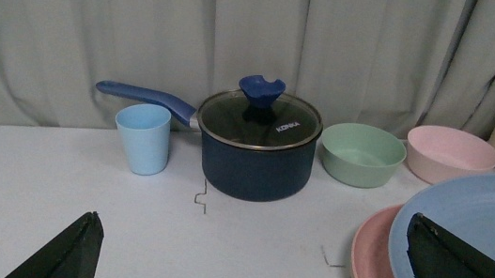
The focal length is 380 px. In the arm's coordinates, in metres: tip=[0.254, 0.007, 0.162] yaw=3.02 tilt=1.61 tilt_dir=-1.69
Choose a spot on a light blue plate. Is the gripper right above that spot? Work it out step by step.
Light blue plate: at (462, 207)
Going straight down, the gripper lands: below the image
Offset right in the image ≈ 0.277 m
Offset up in the image ≈ 0.249 m
Image right, in the arm's axes = (cos(yaw), sin(yaw)) = (cos(3.02), sin(3.02)) = (-0.993, 0.121)
Image up, in the arm's axes = (-sin(yaw), cos(yaw)) = (-0.121, -0.993)
Move = offset right × image right + offset up × image up = 0.277 × (-0.993, 0.121) + 0.249 × (-0.121, -0.993) = (-0.305, -0.214) m
New position = tip + move = (0.254, 0.007) + (-0.305, -0.214) = (-0.051, -0.207) m
Distance to move = √((-0.305)² + (-0.214)²) = 0.373 m
Lined up (within 0.02 m)? 0.373 ≥ 0.02, so no
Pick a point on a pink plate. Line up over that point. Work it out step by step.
Pink plate: at (370, 268)
Going straight down, the gripper lands: below the image
Offset right in the image ≈ 0.162 m
Offset up in the image ≈ 0.197 m
Image right, in the arm's axes = (cos(yaw), sin(yaw)) = (cos(3.02), sin(3.02)) = (-0.993, 0.121)
Image up, in the arm's axes = (-sin(yaw), cos(yaw)) = (-0.121, -0.993)
Move = offset right × image right + offset up × image up = 0.162 × (-0.993, 0.121) + 0.197 × (-0.121, -0.993) = (-0.185, -0.176) m
New position = tip + move = (0.254, 0.007) + (-0.185, -0.176) = (0.069, -0.169) m
Distance to move = √((-0.185)² + (-0.176)²) = 0.255 m
Lined up before the move (within 0.02 m)? 0.255 ≥ 0.02, so no
